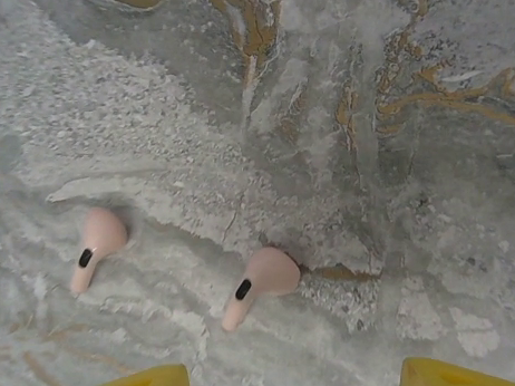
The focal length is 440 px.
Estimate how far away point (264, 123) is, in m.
0.14
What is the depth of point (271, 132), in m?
0.14
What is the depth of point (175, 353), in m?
0.15
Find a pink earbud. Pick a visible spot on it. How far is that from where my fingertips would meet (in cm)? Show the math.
Where the fingertips would meet: pixel (295, 381), depth: about 9.3 cm
Pink earbud: pixel (272, 272), depth: about 13.3 cm
Ahead = object depth - fingertip depth = 13.3 - 9.3 = 4.0 cm
Right of the fingertips: about -0.6 cm
Down from the fingertips: about -1.8 cm
Straight-line distance = sqrt(ahead^2 + right^2 + down^2) = sqrt(4.0^2 + (-0.6)^2 + (-1.8)^2) = 4.4 cm
